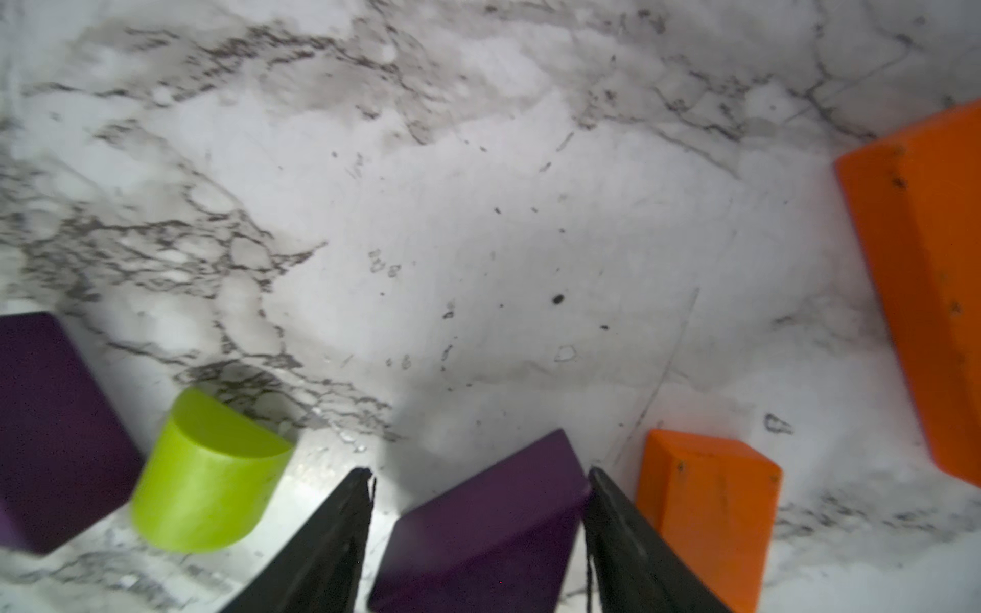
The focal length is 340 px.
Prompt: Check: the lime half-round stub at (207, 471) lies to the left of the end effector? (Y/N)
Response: Y

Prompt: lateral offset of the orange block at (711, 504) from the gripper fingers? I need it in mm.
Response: Maybe 59 mm right.

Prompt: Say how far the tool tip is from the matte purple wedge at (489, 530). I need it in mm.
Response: Distance is 12 mm.

